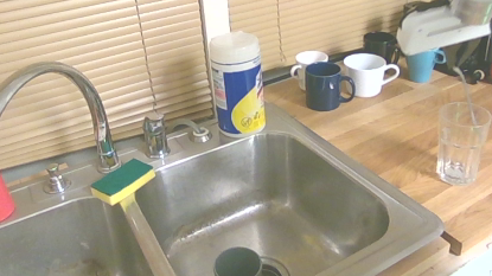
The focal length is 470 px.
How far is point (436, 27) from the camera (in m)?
0.644
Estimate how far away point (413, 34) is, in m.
0.650
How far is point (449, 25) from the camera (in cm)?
64.6
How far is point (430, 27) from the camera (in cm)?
64.1
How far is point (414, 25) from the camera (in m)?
0.642
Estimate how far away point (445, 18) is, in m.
0.634
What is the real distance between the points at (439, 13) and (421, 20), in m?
0.026
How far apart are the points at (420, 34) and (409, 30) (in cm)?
1.7
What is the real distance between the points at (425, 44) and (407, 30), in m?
0.044
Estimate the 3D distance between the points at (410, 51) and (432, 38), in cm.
3.5
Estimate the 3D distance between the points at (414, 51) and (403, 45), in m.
0.024
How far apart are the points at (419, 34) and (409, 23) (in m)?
0.022
